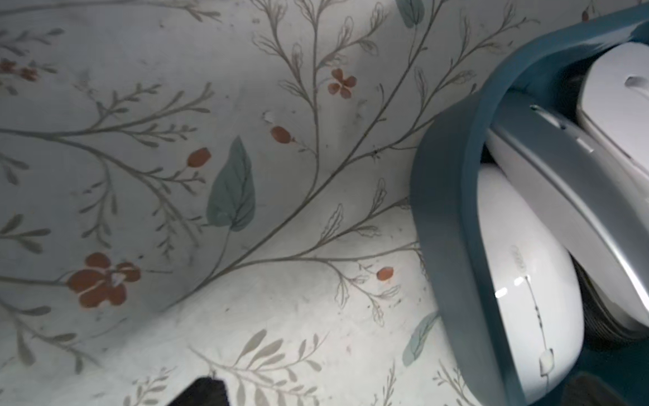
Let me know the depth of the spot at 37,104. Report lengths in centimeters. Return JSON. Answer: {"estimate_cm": 13.8}
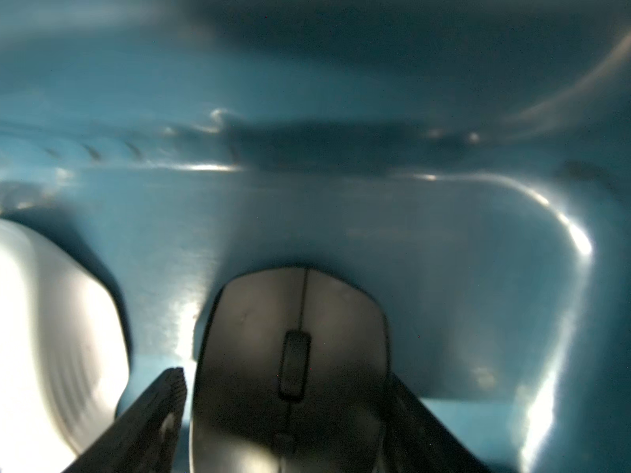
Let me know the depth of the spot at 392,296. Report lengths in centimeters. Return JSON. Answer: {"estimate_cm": 9.0}
